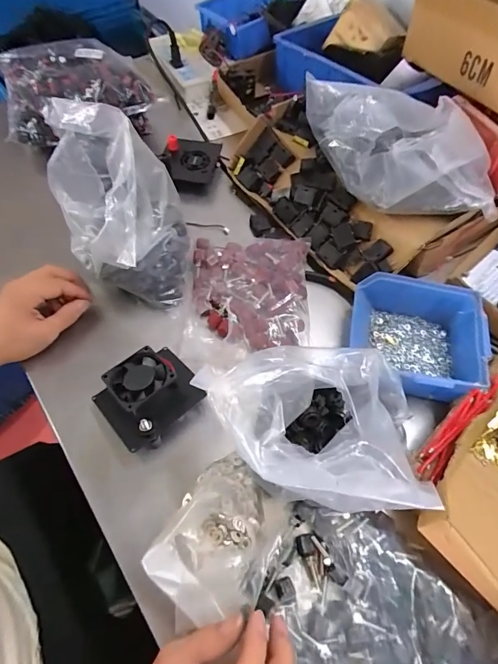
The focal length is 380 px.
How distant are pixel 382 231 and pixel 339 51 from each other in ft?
1.315

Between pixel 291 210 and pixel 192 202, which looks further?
pixel 192 202

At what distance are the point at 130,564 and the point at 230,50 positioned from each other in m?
0.885

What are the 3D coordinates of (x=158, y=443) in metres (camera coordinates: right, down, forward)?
(-0.095, 0.118, 0.404)

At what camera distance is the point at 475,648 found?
317mm

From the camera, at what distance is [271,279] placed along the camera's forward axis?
469 millimetres

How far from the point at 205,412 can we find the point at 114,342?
0.525 ft

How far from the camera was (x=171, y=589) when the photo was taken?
0.305 metres

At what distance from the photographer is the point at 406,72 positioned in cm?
61.5

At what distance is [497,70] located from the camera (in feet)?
1.627

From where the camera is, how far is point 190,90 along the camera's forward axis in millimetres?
732

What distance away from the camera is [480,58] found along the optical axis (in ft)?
1.692

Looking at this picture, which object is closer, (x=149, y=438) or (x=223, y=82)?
(x=149, y=438)

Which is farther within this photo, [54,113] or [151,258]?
[151,258]

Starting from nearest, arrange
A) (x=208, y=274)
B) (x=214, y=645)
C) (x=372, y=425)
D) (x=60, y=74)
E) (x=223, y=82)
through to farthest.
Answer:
(x=214, y=645), (x=372, y=425), (x=208, y=274), (x=60, y=74), (x=223, y=82)

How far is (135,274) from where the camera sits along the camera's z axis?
46.9cm

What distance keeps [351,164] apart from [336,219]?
7.3 cm

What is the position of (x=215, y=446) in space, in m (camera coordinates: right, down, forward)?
(-0.037, 0.126, 0.420)

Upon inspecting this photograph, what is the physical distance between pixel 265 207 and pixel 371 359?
324 millimetres

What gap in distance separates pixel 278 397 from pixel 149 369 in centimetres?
14.3

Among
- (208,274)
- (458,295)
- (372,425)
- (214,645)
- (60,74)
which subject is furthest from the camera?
(60,74)

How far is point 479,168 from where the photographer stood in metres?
0.471

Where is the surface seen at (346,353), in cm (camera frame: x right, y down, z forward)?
(9.4, 2.0, 36.7)
